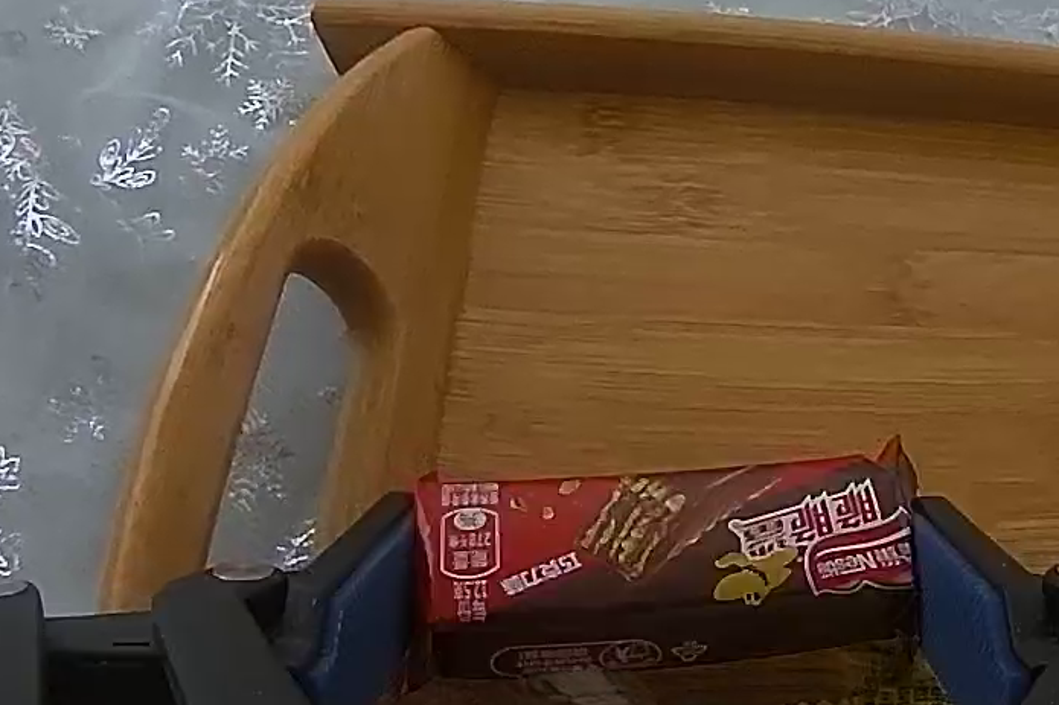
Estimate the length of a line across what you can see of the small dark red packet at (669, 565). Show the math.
True size ≈ 2.4 cm
Endpoints: (662, 473), (677, 663)
Apparent size = √((677 - 662)² + (663 - 473)²) = 191 px
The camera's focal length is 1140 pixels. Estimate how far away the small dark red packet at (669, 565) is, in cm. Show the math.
Depth = focal length × true size / apparent size = 1140 × 2.4 / 191 = 14.3 cm
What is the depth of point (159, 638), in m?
0.09
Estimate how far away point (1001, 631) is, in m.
0.10
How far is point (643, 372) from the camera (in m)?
0.20
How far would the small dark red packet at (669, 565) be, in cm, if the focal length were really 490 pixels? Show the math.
Depth = focal length × true size / apparent size = 490 × 2.4 / 191 = 6.2 cm
